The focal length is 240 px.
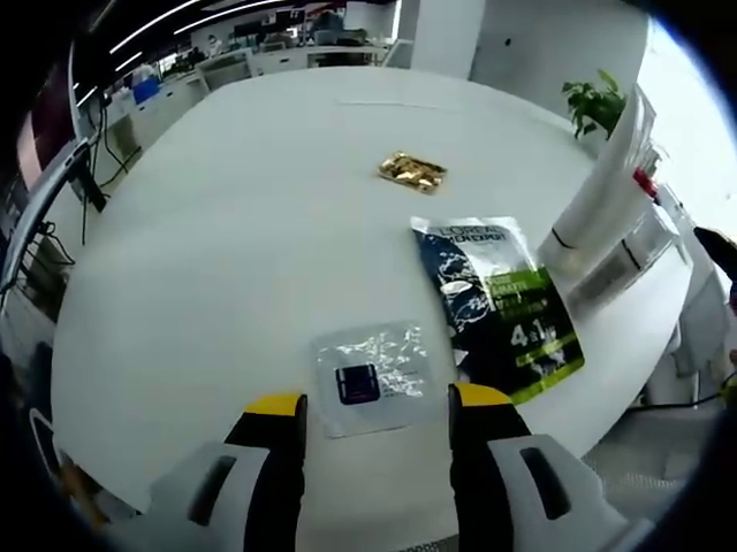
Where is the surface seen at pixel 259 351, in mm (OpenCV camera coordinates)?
(-70, 47, 134)

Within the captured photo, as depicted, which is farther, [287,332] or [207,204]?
[207,204]

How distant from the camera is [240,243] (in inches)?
6.99

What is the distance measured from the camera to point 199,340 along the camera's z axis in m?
0.131

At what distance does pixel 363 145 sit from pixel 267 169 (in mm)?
120

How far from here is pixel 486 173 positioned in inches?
10.50

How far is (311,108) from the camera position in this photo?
355 millimetres

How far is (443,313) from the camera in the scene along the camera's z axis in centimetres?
15.7

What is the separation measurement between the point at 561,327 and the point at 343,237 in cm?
19.3

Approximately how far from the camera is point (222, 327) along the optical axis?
0.139m

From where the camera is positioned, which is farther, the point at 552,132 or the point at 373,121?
the point at 552,132

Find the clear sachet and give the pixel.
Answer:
(369, 375)

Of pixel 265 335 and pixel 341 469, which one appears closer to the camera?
pixel 341 469

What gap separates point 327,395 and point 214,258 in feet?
0.454

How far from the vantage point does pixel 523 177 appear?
10.99 inches

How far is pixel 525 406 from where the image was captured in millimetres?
122

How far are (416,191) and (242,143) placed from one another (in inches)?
10.28

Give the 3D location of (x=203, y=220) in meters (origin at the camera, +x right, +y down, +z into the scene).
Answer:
(-0.165, -0.054, 0.190)
